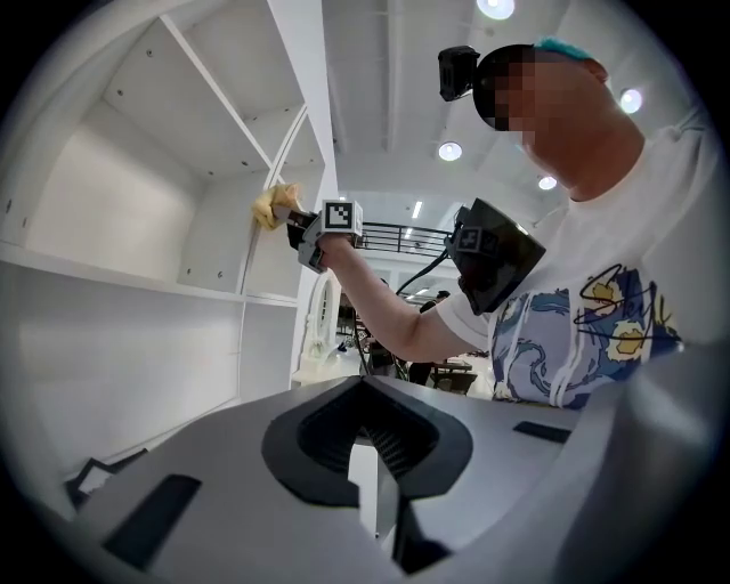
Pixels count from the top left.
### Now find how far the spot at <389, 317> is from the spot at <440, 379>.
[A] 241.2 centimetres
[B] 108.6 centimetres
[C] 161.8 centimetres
[A]

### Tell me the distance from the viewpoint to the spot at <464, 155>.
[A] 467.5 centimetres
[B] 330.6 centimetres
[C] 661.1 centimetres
[B]

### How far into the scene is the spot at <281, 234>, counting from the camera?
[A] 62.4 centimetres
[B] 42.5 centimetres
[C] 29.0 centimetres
[A]

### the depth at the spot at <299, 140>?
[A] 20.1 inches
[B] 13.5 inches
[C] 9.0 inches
[A]

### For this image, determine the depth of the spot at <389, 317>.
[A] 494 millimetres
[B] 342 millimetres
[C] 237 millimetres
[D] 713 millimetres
[B]

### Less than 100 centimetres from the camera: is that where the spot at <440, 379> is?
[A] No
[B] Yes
[A]

